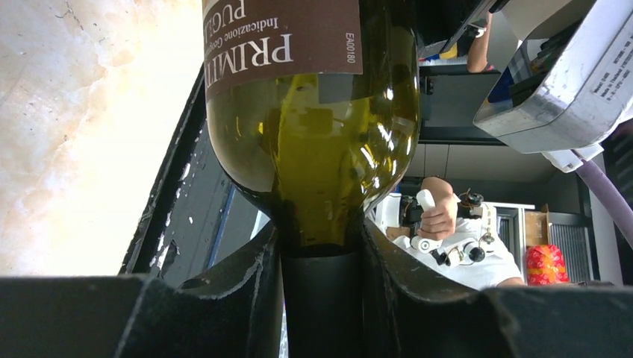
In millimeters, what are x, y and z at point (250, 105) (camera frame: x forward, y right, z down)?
(88, -19, -20)

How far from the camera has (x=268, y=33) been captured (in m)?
0.083

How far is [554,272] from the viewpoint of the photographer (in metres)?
3.298

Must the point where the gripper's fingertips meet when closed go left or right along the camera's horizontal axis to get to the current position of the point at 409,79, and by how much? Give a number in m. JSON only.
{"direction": "right", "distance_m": 0.027}

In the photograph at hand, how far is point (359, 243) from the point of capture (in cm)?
11.4

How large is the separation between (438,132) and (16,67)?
4.480 meters

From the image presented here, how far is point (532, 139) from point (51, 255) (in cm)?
22.1

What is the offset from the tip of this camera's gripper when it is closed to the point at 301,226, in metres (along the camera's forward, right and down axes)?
(-0.047, -0.006, -0.004)

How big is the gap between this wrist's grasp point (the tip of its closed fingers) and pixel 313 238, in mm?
45

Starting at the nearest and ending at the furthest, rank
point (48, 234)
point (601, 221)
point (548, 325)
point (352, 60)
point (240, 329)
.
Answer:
point (548, 325) < point (240, 329) < point (352, 60) < point (48, 234) < point (601, 221)

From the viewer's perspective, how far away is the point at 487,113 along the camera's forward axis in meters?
0.123

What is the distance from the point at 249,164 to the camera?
94mm

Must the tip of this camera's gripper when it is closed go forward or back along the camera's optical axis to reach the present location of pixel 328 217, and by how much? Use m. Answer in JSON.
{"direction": "back", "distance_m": 0.048}

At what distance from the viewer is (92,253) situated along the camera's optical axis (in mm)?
183

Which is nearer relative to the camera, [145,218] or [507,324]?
[507,324]

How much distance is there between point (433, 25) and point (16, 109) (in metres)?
0.197

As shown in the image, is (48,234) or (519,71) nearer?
(519,71)

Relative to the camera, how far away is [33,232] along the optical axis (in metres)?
0.155

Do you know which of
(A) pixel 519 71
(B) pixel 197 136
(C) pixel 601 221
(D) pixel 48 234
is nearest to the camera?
(A) pixel 519 71

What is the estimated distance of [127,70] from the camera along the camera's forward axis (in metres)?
0.197

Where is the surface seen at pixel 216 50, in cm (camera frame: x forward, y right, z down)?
(9.3, -3.0, -3.7)

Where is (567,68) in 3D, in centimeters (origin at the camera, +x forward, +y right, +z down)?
(8.1, 6.3, -2.8)

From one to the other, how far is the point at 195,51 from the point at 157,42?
3.9 cm

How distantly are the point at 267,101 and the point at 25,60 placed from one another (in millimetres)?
141

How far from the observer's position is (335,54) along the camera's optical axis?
3.30 inches

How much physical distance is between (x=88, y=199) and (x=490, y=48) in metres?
1.200
